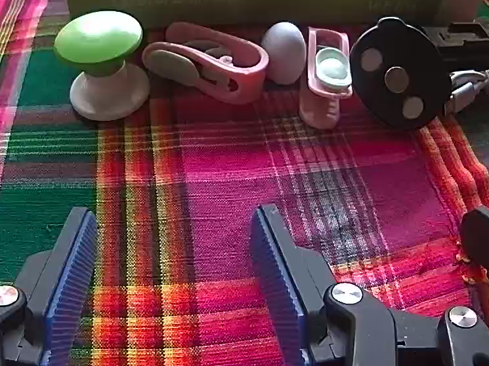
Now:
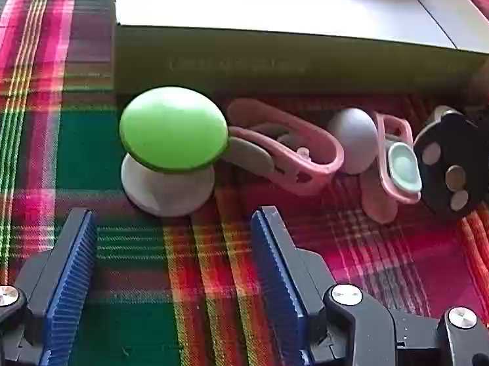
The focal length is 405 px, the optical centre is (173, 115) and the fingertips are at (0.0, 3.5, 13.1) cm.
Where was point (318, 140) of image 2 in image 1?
[243, 48]
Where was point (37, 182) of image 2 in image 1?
[3, 102]
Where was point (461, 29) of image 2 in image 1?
out of view
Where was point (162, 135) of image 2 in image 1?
[81, 40]
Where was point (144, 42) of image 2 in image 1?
out of view
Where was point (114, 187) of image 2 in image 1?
[64, 102]
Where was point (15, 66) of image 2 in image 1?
[1, 25]
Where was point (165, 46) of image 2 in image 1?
out of view
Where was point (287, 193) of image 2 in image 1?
[218, 102]
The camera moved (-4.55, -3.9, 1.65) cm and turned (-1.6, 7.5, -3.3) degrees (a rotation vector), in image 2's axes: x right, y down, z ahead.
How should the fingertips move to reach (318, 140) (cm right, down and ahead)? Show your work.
Same point in image 1: (243, 48)
Lens distortion: small
Without the rotation = (243, 48) rotated by (1.6, -7.5, 3.3) degrees = (194, 40)
Shift in x = 194 − 318 = -124 px
Pixels from centre = 194 − 173 = 21 px
Depth = (focal length × move right − pixels from centre × move ahead) / shift = (405 × (-4.55) − 21 × 1.65) / (-124) = (-1842.75 − 34.65) / (-124) = -1877.4 / (-124) = 15.1 cm
Right of the camera ≈ 5.7 cm
Down from the camera ≈ 1.0 cm
From the fingertips = (right, down, depth) − fingertips = (5.7, 1.0, 15.1) − (0.0, 3.5, 13.1) = (5.7, -2.5, 2.0) cm
Is that point where the fingertips would close? no
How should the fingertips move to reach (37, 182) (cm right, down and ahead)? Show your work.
Same point in image 1: (3, 102)
Lens distortion: significant, but it mostly cancels in the depth
Without the rotation = (3, 102) rotated by (1.6, -7.5, 3.3) degrees = (-62, 77)
Shift in y = 77 − 182 = -105 px
Pixels from centre = 77 − 115 = -38 px
Depth = (focal length × move down − pixels from centre × move ahead) / shift = (405 × (-3.9) − (-38) × 1.65) / (-105) = (-1579.5 − (-62.7)) / (-105) = -1516.8 / (-105) = 14.4 cm
Right of the camera ≈ -5.1 cm
Down from the camera ≈ 2.5 cm
From the fingertips = (right, down, depth) − fingertips = (-5.1, 2.5, 14.4) − (0.0, 3.5, 13.1) = (-5.1, -1.0, 1.3) cm
Is that point where the fingertips would close? no
